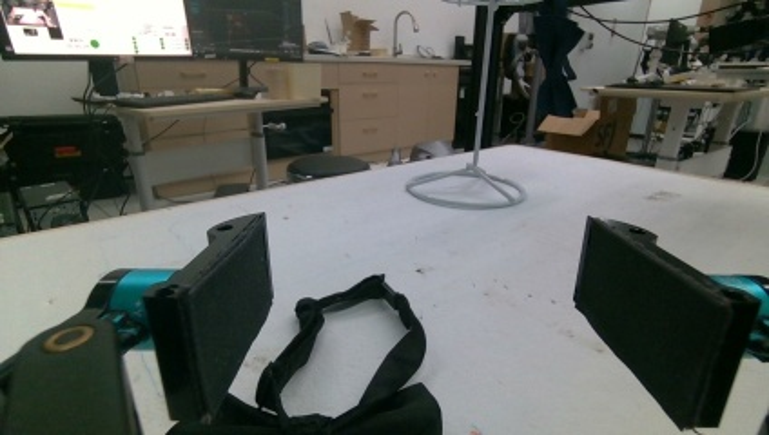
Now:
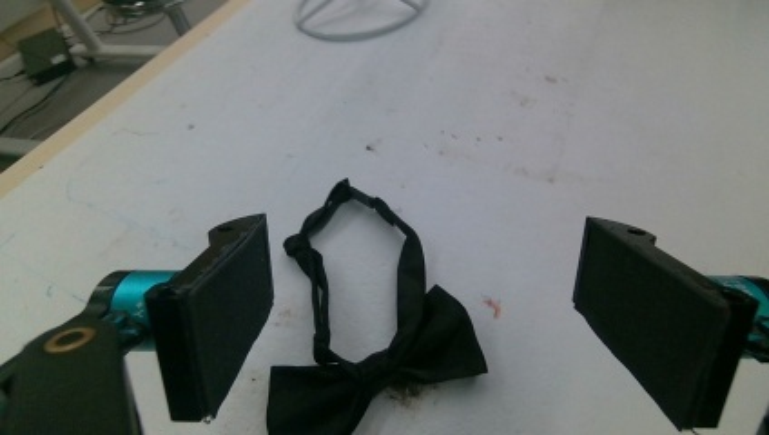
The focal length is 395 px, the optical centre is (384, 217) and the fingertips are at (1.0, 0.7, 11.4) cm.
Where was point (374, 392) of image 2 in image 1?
out of view
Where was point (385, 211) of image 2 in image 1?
[404, 310]
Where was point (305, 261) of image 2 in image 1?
[306, 318]
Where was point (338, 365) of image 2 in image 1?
[276, 415]
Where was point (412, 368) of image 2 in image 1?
out of view
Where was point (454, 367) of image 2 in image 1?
out of view
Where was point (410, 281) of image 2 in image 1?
[393, 368]
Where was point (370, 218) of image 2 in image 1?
[390, 318]
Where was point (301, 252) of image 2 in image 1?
[308, 312]
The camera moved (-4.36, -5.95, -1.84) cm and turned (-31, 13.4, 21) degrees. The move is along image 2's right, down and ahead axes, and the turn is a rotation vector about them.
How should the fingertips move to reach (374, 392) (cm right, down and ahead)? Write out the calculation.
In image 1: out of view, so can't triangulate
Depth by eye ≈ 17.5 cm
Right of the camera = (x - centre x) × depth / focal length = (374 - 384) × 17.5 / 395 = -0.4 cm
Down from the camera = (y - centre y) × depth / focal length = (392 - 217) × 17.5 / 395 = 7.8 cm
From the fingertips = (right, down, depth) - fingertips = (-0.4, 7.8, 17.5) - (1.0, 0.7, 11.4) = (-1.4, 7.1, 6.1) cm
Between the fingers? no
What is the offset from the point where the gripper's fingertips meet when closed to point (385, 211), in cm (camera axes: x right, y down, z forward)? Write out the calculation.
In image 1: (404, 310)
Lens distortion: small
Without the rotation = (404, 310) rotated by (31, -13.4, -21) degrees = (302, 98)
Shift in y = 98 - 211 = -113 px
Pixels from centre = 98 - 217 = -119 px
Depth = (focal length × move down - pixels from centre × move ahead) / shift = (395 × (-5.95) - (-119) × (-1.84)) / (-113) = (-2350.25 - 218.96) / (-113) = -2569.21 / (-113) = 22.7 cm
Right of the camera = (x - centre x) × depth / focal length = (385 - 384) × 22.7 / 395 = 0.1 cm
Down from the camera = (y - centre y) × depth / focal length = (211 - 217) × 22.7 / 395 = -0.3 cm
From the fingertips = (right, down, depth) - fingertips = (0.1, -0.3, 22.7) - (1.0, 0.7, 11.4) = (-0.9, -1.0, 11.3) cm
Between the fingers? no
